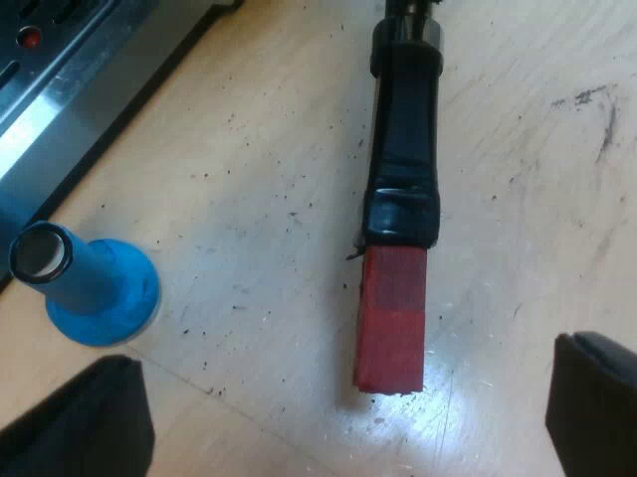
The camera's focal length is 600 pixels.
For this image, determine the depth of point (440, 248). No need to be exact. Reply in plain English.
The depth of point (440, 248) is 30cm.
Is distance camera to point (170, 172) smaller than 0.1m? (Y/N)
N
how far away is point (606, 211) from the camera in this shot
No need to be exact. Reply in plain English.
The distance between the lens and point (606, 211) is 30cm.
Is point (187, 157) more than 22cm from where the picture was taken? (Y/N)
Y
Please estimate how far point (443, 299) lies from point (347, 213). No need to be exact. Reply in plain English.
As the crow flies, point (443, 299) to point (347, 213) is 6cm.
